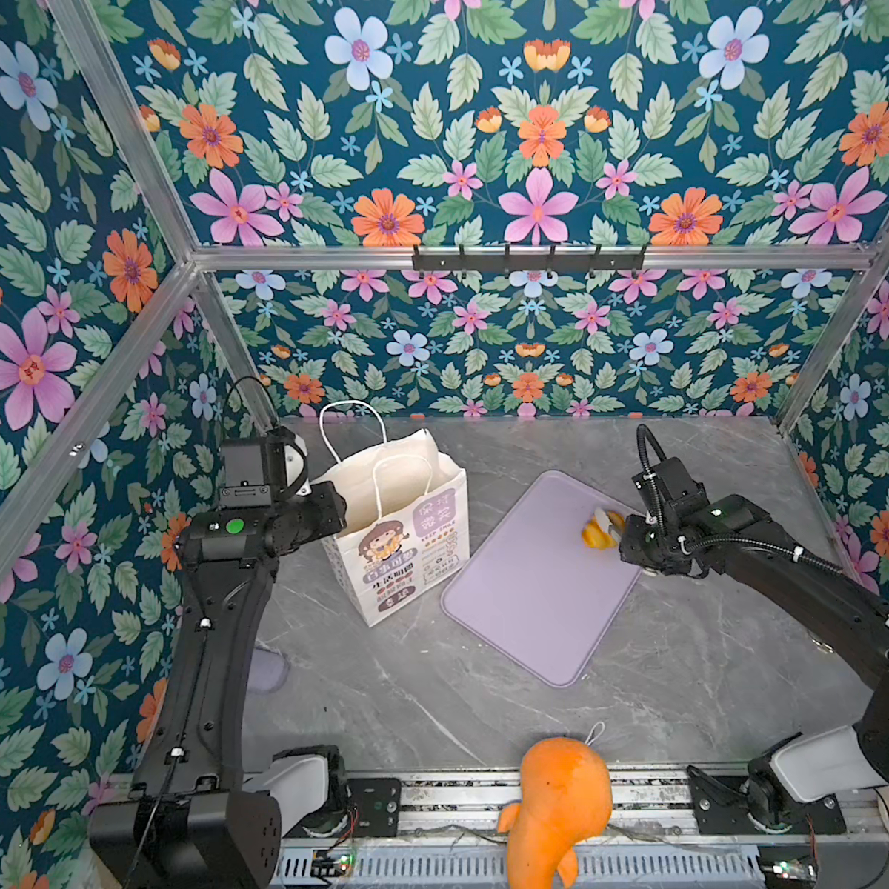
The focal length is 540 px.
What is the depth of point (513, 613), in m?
0.937
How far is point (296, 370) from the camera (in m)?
1.168
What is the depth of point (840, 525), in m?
1.092
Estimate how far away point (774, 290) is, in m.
1.015
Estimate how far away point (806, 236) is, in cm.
93.4
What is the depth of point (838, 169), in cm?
84.7
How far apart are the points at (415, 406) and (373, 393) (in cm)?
9.9
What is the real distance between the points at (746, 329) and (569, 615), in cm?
67.3
